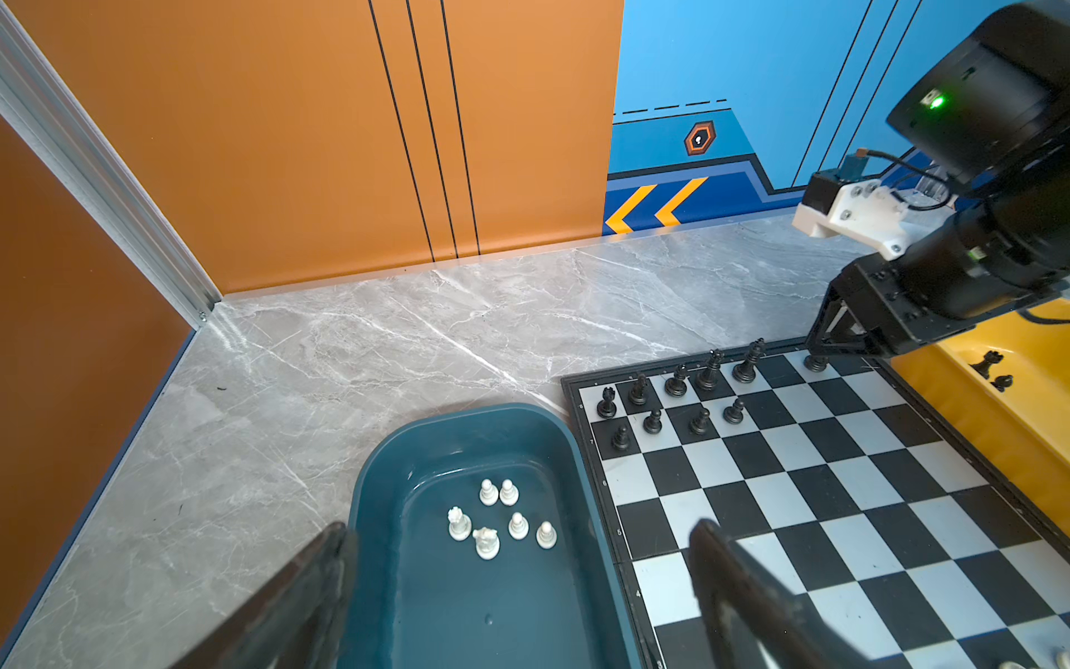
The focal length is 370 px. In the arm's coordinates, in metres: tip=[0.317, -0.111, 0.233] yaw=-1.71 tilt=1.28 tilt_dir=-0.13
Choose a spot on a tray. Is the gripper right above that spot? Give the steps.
Tray: pixel (405, 452)
Spot straight below the gripper: below the picture
Gap right in the picture ≈ -0.097 m
Gap up in the picture ≈ 0.124 m
Picture right, in the arm's axes = (cos(yaw), sin(yaw)) = (cos(-1.71), sin(-1.71)) = (-0.139, -0.990)
Picture up, in the arm's axes = (-sin(yaw), cos(yaw)) = (0.990, -0.139)
Move = gap right · picture right + gap up · picture up = -0.097 · (-0.139, -0.990) + 0.124 · (0.990, -0.139) = (0.136, 0.079) m
New position = tip + move = (0.317, -0.111) + (0.136, 0.079) = (0.453, -0.032) m
Distance to move = √(0.136² + 0.079²) = 0.157 m
Lined up (within 0.02 m)? 0.157 ≥ 0.02, so no
